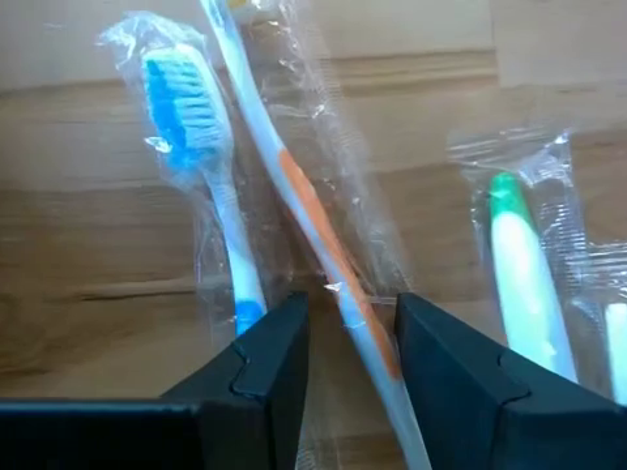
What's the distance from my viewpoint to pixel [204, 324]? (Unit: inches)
4.2 in
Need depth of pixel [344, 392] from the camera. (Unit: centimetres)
10.9 cm
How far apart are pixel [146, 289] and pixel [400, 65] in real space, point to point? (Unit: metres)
0.088 m
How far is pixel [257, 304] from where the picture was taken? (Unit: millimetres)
104 mm
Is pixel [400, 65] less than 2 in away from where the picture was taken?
no
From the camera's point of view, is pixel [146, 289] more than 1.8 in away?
yes
